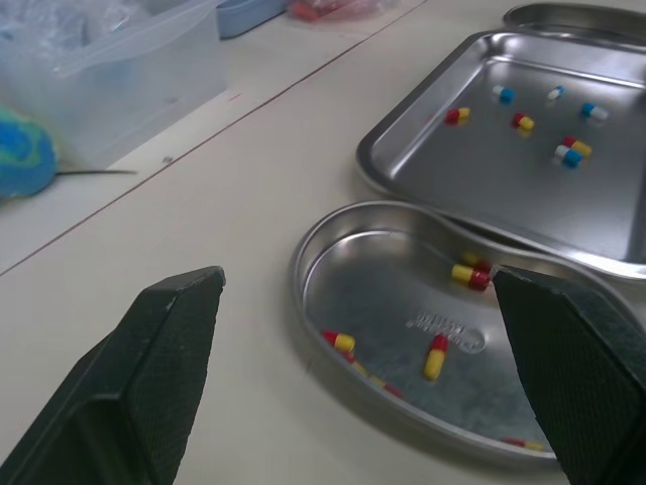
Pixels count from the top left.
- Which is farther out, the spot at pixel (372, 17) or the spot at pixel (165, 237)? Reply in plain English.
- It's the spot at pixel (372, 17).
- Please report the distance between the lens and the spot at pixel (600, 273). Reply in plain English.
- That's 0.200 metres.
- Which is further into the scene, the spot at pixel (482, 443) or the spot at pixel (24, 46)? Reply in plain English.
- I think the spot at pixel (24, 46).
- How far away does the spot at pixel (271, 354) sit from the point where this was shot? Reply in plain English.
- It's about 0.197 metres away.
